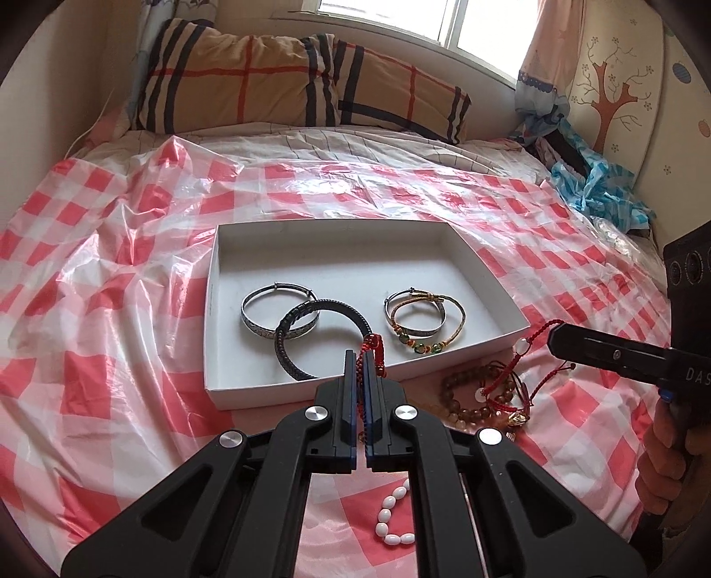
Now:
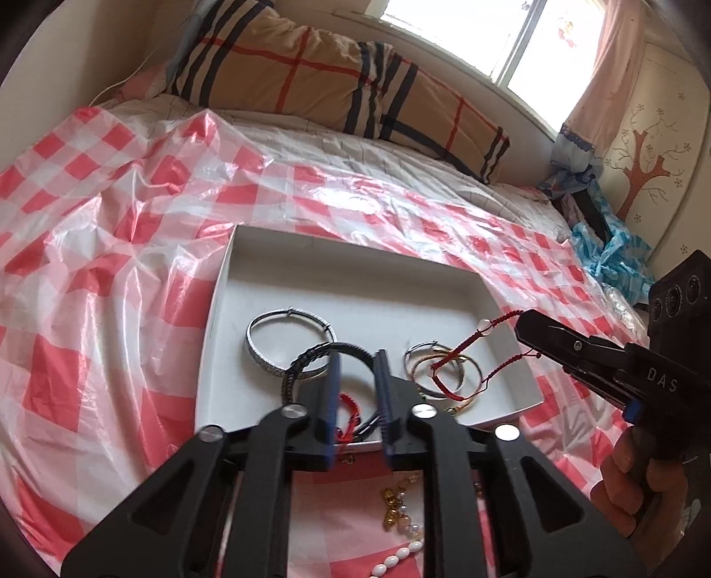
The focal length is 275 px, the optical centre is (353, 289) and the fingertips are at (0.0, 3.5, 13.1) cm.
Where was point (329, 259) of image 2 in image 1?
[304, 238]
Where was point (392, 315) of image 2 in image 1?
[369, 272]
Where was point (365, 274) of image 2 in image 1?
[340, 243]
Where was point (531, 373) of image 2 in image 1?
[516, 305]
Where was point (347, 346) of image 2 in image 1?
[328, 302]
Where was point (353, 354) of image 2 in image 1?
[335, 309]
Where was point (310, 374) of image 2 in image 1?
[299, 332]
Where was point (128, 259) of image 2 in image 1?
[133, 276]
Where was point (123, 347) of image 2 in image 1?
[141, 343]
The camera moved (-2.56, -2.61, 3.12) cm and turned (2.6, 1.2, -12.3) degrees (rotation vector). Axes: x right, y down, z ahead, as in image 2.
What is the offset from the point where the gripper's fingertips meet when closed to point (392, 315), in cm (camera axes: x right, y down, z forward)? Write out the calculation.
Match in image 1: (369, 272)
Lens distortion: small
Without the rotation = (369, 272) rotated by (-2.6, -1.2, 12.3) degrees = (365, 288)
Parallax in x = 365 - 392 = -27 px
Pixels from centre = 365 - 353 = 12 px
Depth = (focal length * move right - pixels from centre * move ahead) / parallax = (275 * (-2.56) - 12 * 3.12) / (-27) = (-704 - 37.44) / (-27) = -741.44 / (-27) = 27.5 cm
Right of the camera = (x - centre x) * depth / focal length = (392 - 353) * 27.5 / 275 = 3.9 cm
Down from the camera = (y - centre y) * depth / focal length = (315 - 289) * 27.5 / 275 = 2.6 cm
Offset = (right, down, depth) - fingertips = (3.9, 2.6, 27.5) - (0.0, 3.5, 13.1) = (3.9, -0.9, 14.4) cm
Between the fingers? no
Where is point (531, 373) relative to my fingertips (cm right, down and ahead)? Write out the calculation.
Match in image 1: (516, 305)
Lens distortion: too large to triangulate
Depth by eye ≈ 23.2 cm
Right of the camera ≈ 18.5 cm
Down from the camera ≈ 8.7 cm
Offset = (right, down, depth) - fingertips = (18.5, 8.7, 23.2) - (0.0, 3.5, 13.1) = (18.5, 5.2, 10.1) cm
Between the fingers? no
